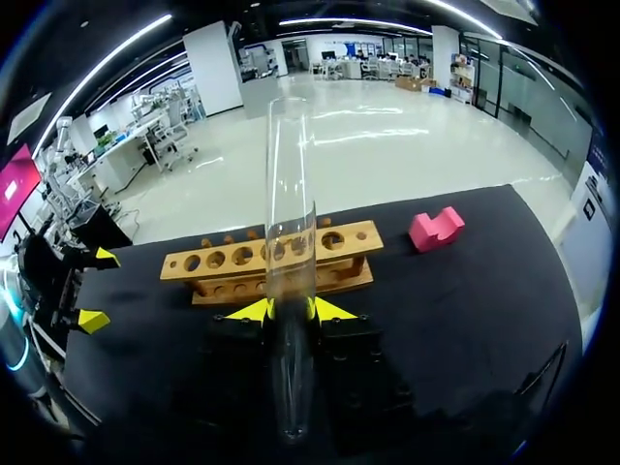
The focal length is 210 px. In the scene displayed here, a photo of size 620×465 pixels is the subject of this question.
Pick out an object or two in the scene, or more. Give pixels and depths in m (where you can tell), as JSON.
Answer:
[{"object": "clear glass test tube", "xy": [289, 194]}, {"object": "pink block", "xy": [435, 230], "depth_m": 0.234}]

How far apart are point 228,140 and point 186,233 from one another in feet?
6.04

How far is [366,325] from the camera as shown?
8.0 centimetres

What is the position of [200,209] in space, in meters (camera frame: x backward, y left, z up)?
(-1.729, 0.892, 0.147)

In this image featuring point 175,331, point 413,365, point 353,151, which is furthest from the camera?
point 353,151

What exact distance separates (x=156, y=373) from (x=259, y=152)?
2409 mm

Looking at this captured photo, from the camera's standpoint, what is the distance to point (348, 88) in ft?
13.52

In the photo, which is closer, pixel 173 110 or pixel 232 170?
pixel 232 170

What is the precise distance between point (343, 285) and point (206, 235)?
242mm

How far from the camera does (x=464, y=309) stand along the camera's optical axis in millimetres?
183

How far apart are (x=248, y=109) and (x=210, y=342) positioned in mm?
3829

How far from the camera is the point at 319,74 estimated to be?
194.33 inches

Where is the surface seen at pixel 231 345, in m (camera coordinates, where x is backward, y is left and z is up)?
(-0.071, 0.028, -0.050)

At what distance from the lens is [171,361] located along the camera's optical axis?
18.7 centimetres

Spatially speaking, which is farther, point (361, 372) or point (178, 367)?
point (178, 367)

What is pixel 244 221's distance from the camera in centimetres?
154.5

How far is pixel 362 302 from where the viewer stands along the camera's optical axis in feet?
0.74

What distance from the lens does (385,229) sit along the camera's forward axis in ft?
0.97
